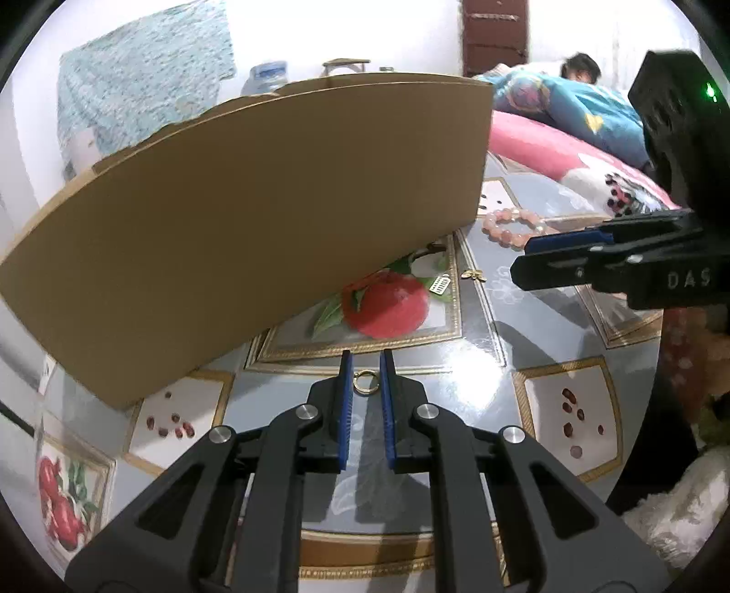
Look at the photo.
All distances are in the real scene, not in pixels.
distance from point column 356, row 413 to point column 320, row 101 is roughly 13.1 cm
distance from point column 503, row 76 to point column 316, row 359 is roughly 82.4 cm
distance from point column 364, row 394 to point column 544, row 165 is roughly 35.1 cm
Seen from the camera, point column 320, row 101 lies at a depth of 8.8 cm.
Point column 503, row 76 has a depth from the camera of 52.3 cm.
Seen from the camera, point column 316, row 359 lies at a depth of 13.8 cm.
